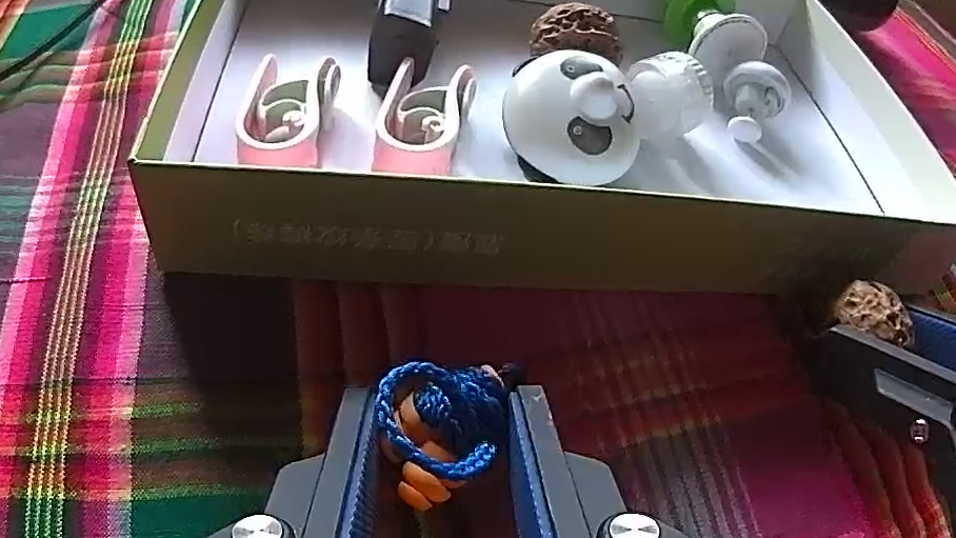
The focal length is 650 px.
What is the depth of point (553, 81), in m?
0.179
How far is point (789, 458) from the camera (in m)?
0.135
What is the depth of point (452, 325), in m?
0.148
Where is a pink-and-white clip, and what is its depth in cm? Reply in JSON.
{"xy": [420, 127], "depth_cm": 17.6}
